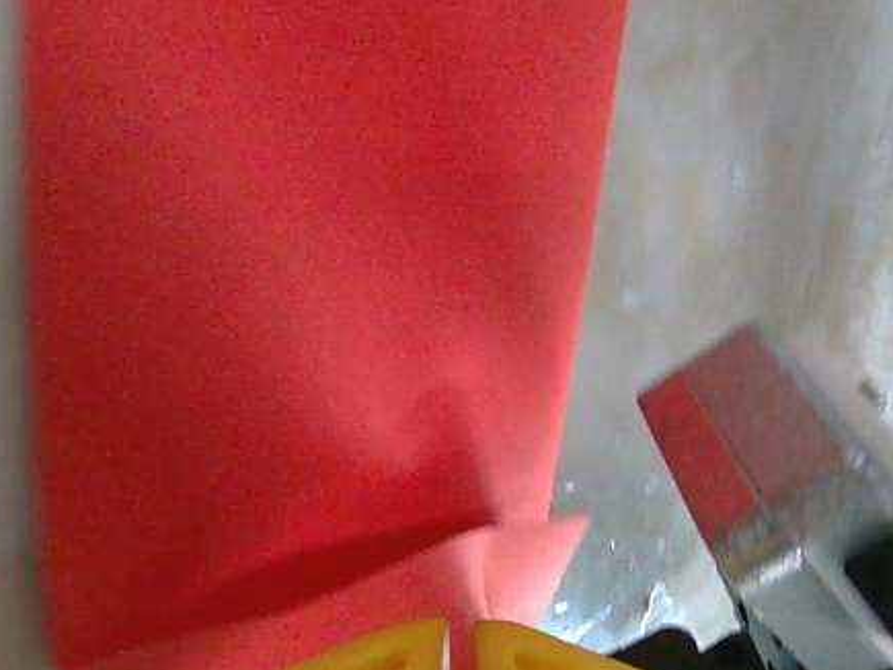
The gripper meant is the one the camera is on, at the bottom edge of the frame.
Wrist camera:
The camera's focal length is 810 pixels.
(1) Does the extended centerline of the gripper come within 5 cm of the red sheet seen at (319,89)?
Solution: Nope
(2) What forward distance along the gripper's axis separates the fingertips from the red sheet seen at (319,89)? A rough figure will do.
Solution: About 3 cm along the axis.
